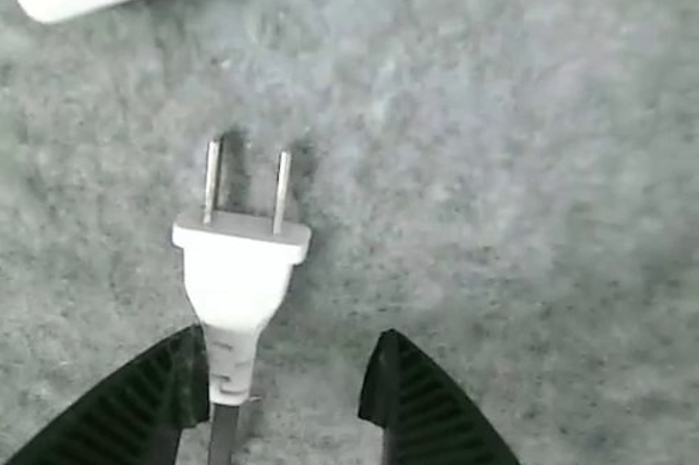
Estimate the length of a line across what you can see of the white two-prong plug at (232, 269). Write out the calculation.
Real size ≈ 2.0 cm
Edge pixels: (183, 250), (286, 291)
Size in the image = √((286 − 183)² + (291 − 250)²) = 111 px
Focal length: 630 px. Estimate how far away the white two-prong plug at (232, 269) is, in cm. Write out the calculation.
Distance from the camera = focal length × real size ÷ size in the image = 630 × 2.0 ÷ 111 = 11.4 cm
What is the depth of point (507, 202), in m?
0.113
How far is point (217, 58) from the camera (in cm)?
10.7
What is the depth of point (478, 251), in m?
0.119
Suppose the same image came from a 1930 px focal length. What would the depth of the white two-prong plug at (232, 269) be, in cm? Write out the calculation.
Distance from the camera = focal length × real size ÷ size in the image = 1930 × 2.0 ÷ 111 = 34.8 cm
